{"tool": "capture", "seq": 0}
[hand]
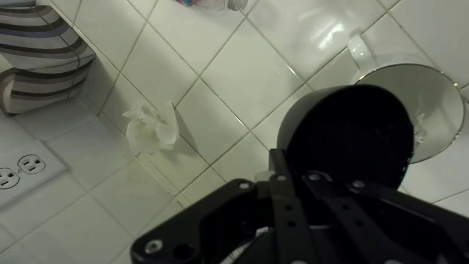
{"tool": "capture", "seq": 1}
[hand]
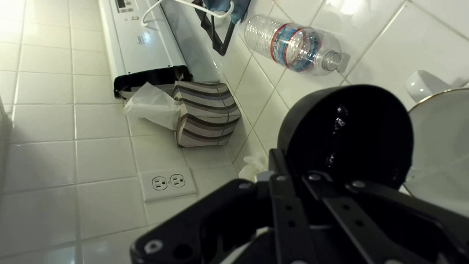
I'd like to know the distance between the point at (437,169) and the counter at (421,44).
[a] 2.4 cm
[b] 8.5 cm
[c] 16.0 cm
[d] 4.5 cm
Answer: c
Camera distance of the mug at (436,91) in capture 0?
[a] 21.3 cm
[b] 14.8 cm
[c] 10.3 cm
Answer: a
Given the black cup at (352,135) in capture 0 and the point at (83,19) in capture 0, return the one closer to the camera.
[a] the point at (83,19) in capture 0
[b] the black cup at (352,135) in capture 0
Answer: b
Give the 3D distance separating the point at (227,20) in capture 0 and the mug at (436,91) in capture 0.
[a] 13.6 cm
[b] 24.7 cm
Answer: b
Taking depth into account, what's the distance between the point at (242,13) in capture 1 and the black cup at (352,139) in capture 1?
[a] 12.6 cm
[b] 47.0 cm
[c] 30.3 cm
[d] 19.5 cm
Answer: b
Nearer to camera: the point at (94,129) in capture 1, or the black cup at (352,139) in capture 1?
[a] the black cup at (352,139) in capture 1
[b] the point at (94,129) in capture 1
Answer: a
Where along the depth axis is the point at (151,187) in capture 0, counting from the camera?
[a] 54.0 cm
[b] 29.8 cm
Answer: a
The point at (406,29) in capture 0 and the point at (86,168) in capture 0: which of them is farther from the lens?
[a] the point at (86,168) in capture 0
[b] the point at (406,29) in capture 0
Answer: a
